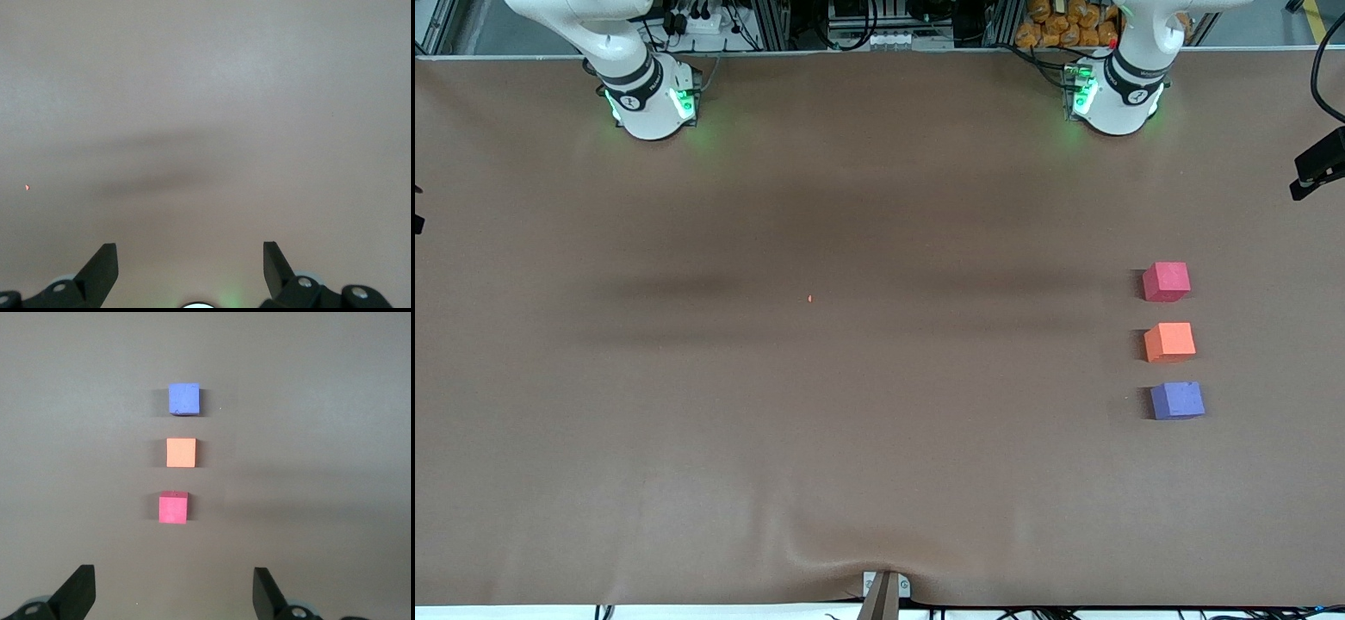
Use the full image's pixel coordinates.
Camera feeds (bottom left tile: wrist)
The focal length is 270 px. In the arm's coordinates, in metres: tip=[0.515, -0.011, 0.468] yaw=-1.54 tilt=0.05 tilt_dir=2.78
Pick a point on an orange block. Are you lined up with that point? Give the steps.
Orange block: pixel (181, 452)
Going straight down, the gripper lands at: (190, 480)
Gap right in the picture: about -0.017 m
Gap up in the picture: about 0.068 m
Picture right, in the arm's axes = (cos(yaw), sin(yaw)) = (cos(-1.54), sin(-1.54)) = (0.031, -1.000)
Picture up, in the arm's axes = (-sin(yaw), cos(yaw)) = (1.000, 0.031)
Move = gap right * picture right + gap up * picture up = -0.017 * (0.031, -1.000) + 0.068 * (1.000, 0.031) = (0.067, 0.019) m
New position = tip + move = (0.515, -0.011) + (0.067, 0.019) = (0.582, 0.008) m
Length of the move = sqrt(0.067^2 + 0.019^2) = 0.070 m
Lined up (within 0.02 m)? 0.070 >= 0.02, so no
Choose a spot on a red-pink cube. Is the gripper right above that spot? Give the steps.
Red-pink cube: pixel (173, 508)
Going straight down, the gripper lands at: (190, 480)
Gap right in the picture: about -0.038 m
Gap up in the picture: about -0.053 m
Picture right, in the arm's axes = (cos(yaw), sin(yaw)) = (cos(-1.54), sin(-1.54)) = (0.031, -1.000)
Picture up, in the arm's axes = (-sin(yaw), cos(yaw)) = (1.000, 0.031)
Move = gap right * picture right + gap up * picture up = -0.038 * (0.031, -1.000) + (-0.053) * (1.000, 0.031) = (-0.054, 0.036) m
New position = tip + move = (0.515, -0.011) + (-0.054, 0.036) = (0.461, 0.025) m
Length of the move = sqrt((-0.054)^2 + 0.036^2) = 0.065 m
Lined up (within 0.02 m)? 0.065 >= 0.02, so no
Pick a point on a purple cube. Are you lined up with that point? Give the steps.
Purple cube: pixel (184, 399)
Going straight down, the gripper lands at: (190, 480)
Gap right in the picture: about -0.008 m
Gap up in the picture: about 0.176 m
Picture right, in the arm's axes = (cos(yaw), sin(yaw)) = (cos(-1.54), sin(-1.54)) = (0.031, -1.000)
Picture up, in the arm's axes = (-sin(yaw), cos(yaw)) = (1.000, 0.031)
Move = gap right * picture right + gap up * picture up = -0.008 * (0.031, -1.000) + 0.176 * (1.000, 0.031) = (0.176, 0.013) m
New position = tip + move = (0.515, -0.011) + (0.176, 0.013) = (0.691, 0.002) m
Length of the move = sqrt(0.176^2 + 0.013^2) = 0.176 m
Lined up (within 0.02 m)? 0.176 >= 0.02, so no
